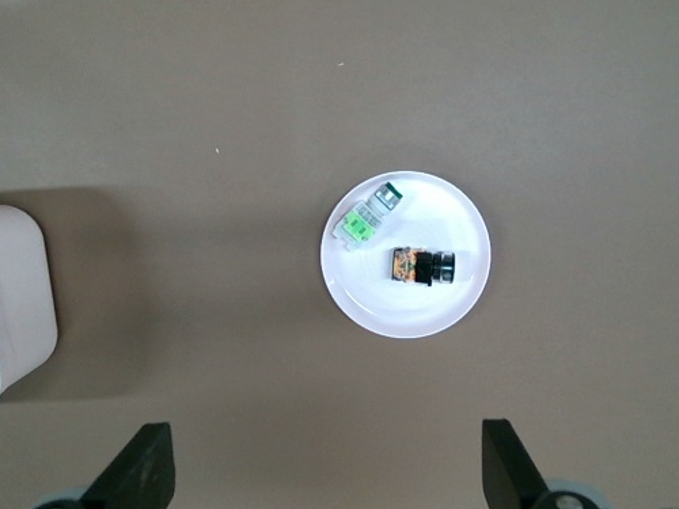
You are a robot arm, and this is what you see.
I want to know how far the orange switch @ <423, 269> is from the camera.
Around 22.2in.

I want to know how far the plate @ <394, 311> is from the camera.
Around 23.6in.

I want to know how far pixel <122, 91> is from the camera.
Around 23.6in.

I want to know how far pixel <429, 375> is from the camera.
Around 24.0in.

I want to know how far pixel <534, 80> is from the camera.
Around 21.5in.

